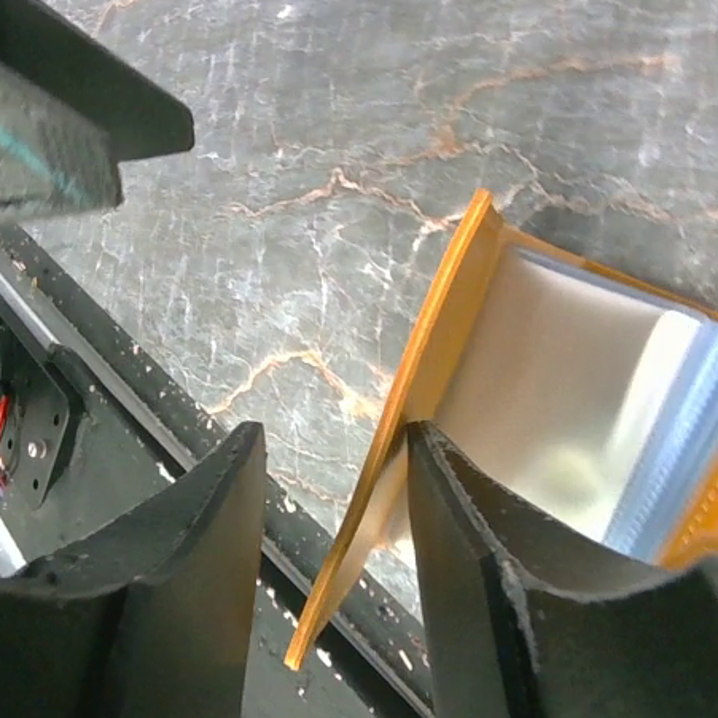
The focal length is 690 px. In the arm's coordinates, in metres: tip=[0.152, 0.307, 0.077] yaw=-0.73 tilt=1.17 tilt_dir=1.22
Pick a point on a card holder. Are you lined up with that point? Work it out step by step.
Card holder: pixel (709, 532)
Going straight down, the gripper lands at: (479, 438)
Gap right in the picture ≈ 0.056 m
Gap up in the picture ≈ -0.022 m
Picture right, in the arm's axes = (cos(yaw), sin(yaw)) = (cos(-0.73), sin(-0.73)) = (0.745, -0.667)
Picture up, in the arm's axes = (-sin(yaw), cos(yaw)) = (0.667, 0.745)
Move = gap right × picture right + gap up × picture up = 0.056 × (0.745, -0.667) + (-0.022) × (0.667, 0.745) = (0.027, -0.054) m
Target = tip + move = (0.152, 0.307) + (0.027, -0.054) = (0.179, 0.253) m
Length of the move = √(0.027² + (-0.054)²) = 0.060 m
Lined up (within 0.02 m)? 0.060 ≥ 0.02, so no
